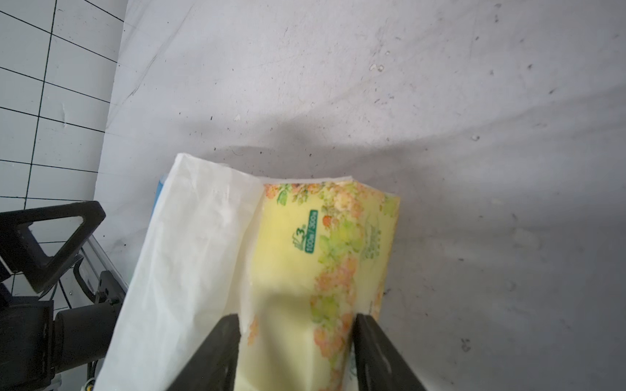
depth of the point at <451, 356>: 111 millimetres
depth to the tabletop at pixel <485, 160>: 109 millimetres
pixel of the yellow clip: yellow clip not visible
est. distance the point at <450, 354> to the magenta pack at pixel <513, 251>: magenta pack not found
